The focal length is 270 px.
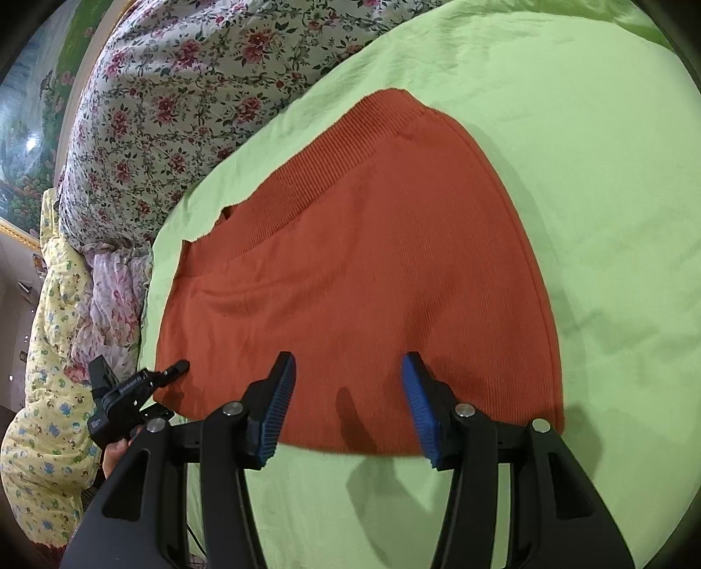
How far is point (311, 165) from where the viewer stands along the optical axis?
0.238m

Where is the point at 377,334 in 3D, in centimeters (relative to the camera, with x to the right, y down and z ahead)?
(1.7, 2.7, 17.1)

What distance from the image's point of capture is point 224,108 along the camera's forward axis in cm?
31.0

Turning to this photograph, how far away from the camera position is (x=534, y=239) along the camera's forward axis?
0.424 feet

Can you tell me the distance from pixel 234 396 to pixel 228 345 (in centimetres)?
5.8

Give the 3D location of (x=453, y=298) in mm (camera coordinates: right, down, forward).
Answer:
(57, 3, 141)

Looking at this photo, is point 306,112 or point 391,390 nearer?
point 391,390

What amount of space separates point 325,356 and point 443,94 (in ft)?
0.847

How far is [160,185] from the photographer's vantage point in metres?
0.411

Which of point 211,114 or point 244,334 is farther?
point 211,114

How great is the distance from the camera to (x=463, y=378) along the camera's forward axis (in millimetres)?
126

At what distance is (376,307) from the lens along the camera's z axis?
176mm

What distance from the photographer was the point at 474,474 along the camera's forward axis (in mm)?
52

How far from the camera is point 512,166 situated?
147 millimetres

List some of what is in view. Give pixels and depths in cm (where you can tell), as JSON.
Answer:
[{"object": "green sheet", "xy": [592, 175]}, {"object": "floral quilt", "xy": [175, 110], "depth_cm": 27.9}]

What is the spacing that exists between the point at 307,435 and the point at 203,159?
452 mm

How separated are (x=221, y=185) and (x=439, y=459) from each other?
44.5cm

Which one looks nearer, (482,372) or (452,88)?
(482,372)
